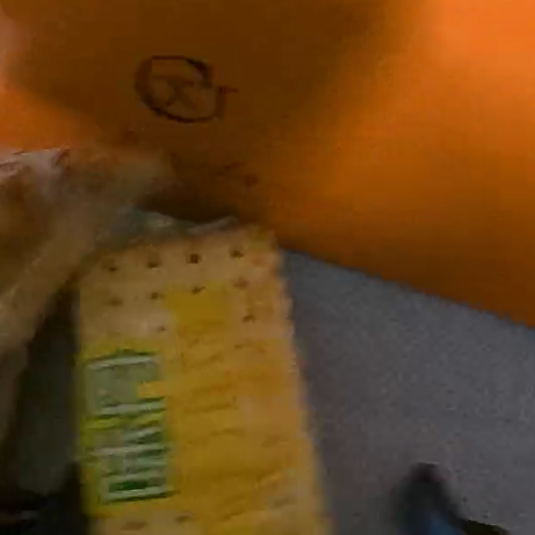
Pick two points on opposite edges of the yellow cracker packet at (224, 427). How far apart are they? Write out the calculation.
Actual span: about 4.8 cm
Edge pixels: (77, 453), (310, 413)
Span in pixels = sqrt((310 - 77)^2 + (453 - 413)^2) = 236 px
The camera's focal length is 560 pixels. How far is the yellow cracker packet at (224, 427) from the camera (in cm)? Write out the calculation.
Distance = focal length * actual span / span in pixels = 560 * 4.8 / 236 = 11.4 cm
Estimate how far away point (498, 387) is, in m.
0.137
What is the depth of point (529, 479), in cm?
12.9
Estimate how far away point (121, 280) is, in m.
0.117
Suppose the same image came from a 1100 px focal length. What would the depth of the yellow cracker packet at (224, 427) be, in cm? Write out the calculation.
Distance = focal length * actual span / span in pixels = 1100 * 4.8 / 236 = 22.4 cm
